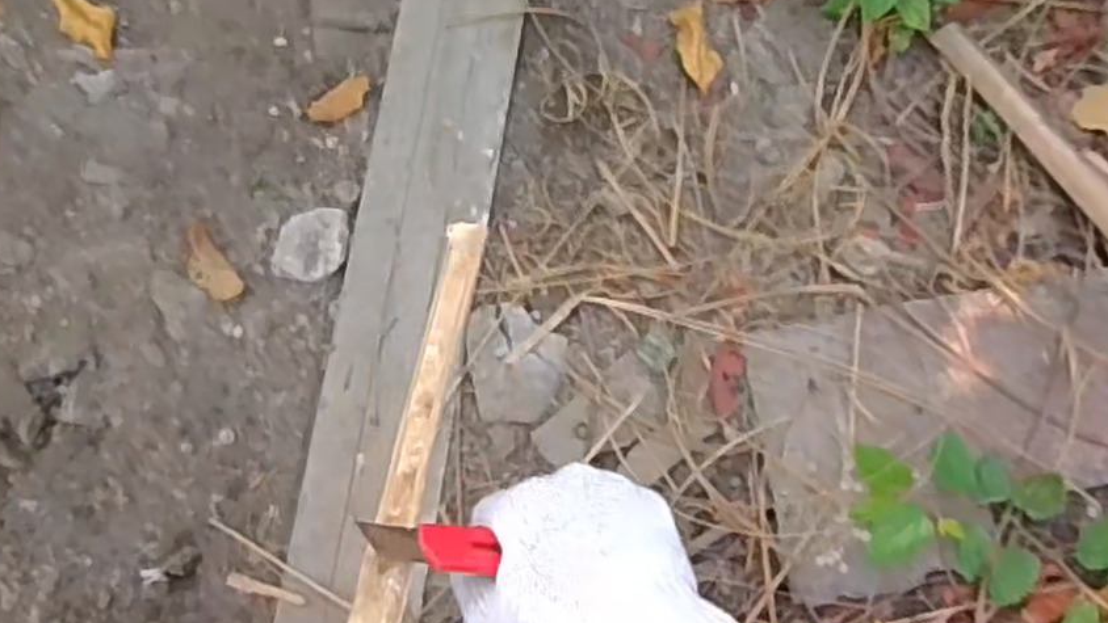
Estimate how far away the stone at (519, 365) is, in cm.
79.0
